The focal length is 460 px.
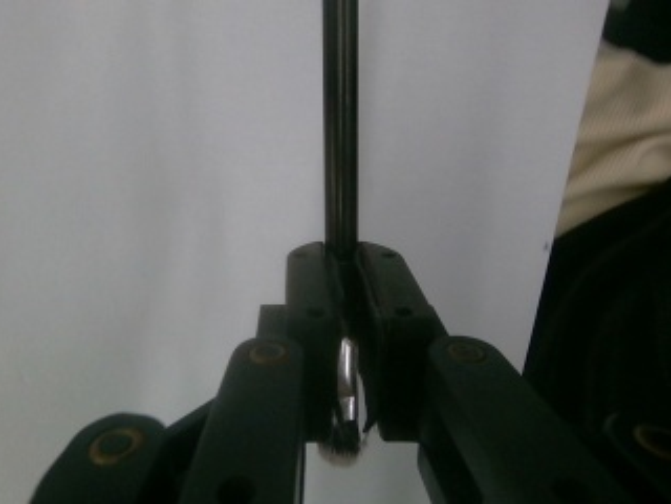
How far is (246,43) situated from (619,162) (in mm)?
198

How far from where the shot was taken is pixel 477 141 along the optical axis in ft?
0.626

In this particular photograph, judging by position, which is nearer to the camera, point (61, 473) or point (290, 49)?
point (61, 473)

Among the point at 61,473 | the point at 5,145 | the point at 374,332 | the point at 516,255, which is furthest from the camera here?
the point at 516,255

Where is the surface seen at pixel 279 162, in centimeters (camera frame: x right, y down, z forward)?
(-2.2, -3.5, 17.7)

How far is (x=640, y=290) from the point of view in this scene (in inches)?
9.09

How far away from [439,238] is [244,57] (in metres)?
0.105

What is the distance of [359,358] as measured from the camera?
0.274ft

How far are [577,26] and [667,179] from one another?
0.322 feet

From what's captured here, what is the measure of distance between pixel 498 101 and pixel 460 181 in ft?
0.125

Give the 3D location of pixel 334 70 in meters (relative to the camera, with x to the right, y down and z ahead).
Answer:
(0.000, -0.032, 0.080)

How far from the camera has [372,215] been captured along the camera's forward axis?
0.596 ft

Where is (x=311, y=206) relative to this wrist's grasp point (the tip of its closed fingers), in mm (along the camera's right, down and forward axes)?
(-10, -25, 64)

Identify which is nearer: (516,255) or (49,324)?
(49,324)

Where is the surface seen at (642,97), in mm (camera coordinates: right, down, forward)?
(154, -78, 240)

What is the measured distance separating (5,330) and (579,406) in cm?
26.5

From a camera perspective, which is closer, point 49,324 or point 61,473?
point 61,473

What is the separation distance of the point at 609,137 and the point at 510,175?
0.093m

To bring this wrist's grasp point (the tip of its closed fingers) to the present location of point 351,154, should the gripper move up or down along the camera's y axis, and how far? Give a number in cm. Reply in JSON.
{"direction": "up", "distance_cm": 2.5}

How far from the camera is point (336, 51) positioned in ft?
0.260

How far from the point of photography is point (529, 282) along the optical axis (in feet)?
0.624

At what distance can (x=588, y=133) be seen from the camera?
24.9 centimetres

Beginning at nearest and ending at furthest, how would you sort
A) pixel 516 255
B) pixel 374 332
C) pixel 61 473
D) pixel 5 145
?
pixel 61 473 < pixel 374 332 < pixel 5 145 < pixel 516 255

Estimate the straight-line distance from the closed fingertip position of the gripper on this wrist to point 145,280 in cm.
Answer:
8.8

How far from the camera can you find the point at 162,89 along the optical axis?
0.557 feet

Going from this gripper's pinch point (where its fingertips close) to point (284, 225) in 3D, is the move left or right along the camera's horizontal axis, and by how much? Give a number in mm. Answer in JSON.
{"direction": "left", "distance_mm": 20}

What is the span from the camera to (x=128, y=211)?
0.165 m
